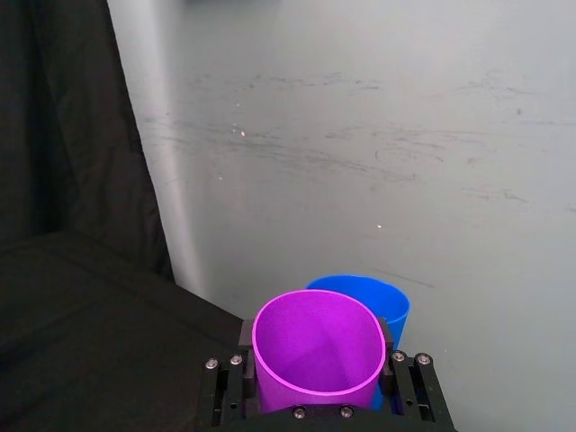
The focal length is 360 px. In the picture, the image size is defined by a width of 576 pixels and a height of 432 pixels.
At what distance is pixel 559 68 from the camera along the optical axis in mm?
421

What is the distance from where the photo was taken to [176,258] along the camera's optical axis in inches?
41.81

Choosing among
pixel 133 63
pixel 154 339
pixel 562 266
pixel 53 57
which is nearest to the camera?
pixel 154 339

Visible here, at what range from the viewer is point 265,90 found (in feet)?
2.261

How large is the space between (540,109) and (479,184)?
121mm

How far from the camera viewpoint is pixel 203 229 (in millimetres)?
967

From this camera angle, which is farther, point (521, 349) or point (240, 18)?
point (240, 18)

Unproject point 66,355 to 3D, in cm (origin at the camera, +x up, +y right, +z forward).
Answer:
(-16.7, -26.4, 41.9)

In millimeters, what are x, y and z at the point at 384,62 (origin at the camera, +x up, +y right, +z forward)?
(235, 149, 538)

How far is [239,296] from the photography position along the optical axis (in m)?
0.978

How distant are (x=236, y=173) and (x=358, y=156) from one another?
31.2cm

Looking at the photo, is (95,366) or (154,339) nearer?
(95,366)

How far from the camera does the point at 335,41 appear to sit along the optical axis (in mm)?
573

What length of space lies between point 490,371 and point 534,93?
0.453m

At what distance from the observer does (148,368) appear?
400 mm

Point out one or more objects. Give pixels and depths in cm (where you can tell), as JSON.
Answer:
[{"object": "purple cup", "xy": [315, 347], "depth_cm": 16.8}, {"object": "blue cup", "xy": [370, 292]}]

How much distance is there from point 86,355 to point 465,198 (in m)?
0.556

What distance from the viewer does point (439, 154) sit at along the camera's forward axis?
0.535 m
